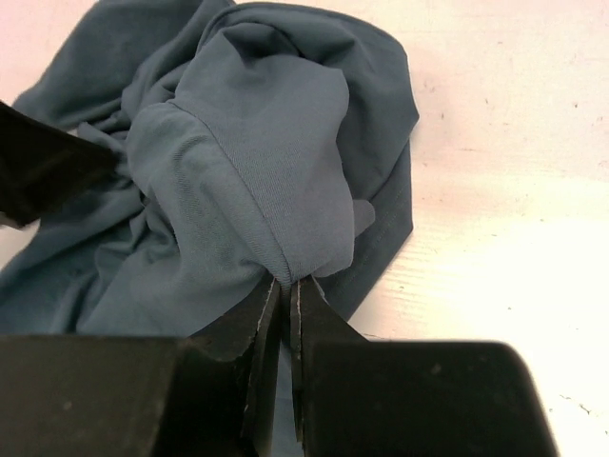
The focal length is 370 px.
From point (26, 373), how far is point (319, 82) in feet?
0.593

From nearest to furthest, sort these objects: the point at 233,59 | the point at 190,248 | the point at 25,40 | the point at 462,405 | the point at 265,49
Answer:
the point at 462,405 < the point at 190,248 < the point at 233,59 < the point at 265,49 < the point at 25,40

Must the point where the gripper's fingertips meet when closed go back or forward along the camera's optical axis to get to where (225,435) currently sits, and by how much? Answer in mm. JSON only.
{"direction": "back", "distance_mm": 88}

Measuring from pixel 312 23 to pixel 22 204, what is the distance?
20.4 centimetres

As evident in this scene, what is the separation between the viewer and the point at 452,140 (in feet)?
0.837

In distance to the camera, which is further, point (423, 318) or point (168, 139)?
point (423, 318)

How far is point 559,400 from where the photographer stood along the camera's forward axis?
0.031 m

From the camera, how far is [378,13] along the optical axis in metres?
0.297

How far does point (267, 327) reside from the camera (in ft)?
0.307

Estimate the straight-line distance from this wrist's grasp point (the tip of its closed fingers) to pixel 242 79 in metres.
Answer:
0.113

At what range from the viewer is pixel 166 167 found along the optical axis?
0.451ft

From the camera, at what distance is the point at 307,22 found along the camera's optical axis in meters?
0.227

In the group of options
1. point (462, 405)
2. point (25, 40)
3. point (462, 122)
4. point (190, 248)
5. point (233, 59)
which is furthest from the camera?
point (25, 40)

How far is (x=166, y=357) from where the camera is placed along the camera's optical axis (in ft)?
0.132

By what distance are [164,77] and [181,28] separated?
0.196ft

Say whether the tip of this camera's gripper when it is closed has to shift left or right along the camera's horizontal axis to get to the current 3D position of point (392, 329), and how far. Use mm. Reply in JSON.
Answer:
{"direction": "right", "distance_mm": 61}

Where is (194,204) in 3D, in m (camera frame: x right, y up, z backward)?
(-0.040, 0.011, -0.137)

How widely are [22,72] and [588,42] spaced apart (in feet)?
1.688

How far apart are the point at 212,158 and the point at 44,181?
16.5 centimetres

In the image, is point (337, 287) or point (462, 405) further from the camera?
point (337, 287)

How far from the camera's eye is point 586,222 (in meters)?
0.221

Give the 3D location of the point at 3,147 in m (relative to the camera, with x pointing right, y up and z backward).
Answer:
(-0.175, 0.051, -0.214)

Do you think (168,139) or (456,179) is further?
(456,179)

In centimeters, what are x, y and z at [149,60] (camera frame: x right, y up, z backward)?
(-11.9, 13.4, -28.4)

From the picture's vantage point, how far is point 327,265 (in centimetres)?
14.3

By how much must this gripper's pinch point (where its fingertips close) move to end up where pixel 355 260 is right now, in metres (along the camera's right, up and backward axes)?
(0.038, 0.000, -0.082)

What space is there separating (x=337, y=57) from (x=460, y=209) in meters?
0.124
